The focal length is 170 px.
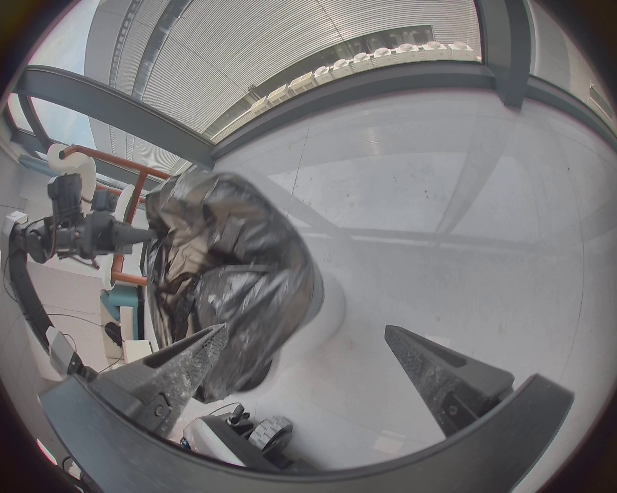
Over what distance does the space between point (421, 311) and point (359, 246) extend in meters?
0.184

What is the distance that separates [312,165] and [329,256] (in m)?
0.285

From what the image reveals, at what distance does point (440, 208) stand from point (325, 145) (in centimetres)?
37.4

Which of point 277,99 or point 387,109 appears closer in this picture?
point 387,109

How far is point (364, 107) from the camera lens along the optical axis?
0.417 m

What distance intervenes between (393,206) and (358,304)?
0.220 metres

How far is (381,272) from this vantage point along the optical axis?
1.054 ft

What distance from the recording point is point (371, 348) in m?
0.299

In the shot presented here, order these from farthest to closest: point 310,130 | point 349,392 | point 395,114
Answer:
1. point 310,130
2. point 395,114
3. point 349,392

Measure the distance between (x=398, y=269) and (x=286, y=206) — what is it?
1.176 feet

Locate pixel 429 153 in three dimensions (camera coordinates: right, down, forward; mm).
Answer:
(279, -215, 297)

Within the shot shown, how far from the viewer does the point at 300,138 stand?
539 mm

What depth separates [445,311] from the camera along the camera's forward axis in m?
0.238

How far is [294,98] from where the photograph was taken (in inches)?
21.56

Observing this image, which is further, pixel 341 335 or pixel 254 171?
pixel 254 171

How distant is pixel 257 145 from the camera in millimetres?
698

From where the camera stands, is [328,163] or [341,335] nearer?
[341,335]

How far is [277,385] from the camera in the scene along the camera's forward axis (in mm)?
397

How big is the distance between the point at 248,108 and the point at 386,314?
966 millimetres

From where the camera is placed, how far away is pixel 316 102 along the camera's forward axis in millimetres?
497

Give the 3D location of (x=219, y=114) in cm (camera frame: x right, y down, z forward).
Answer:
(-44.6, -67.3, 64.7)

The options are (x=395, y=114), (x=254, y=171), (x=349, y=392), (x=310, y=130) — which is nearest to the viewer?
(x=349, y=392)

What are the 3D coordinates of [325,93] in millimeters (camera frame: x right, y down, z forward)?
(63, -547, 460)
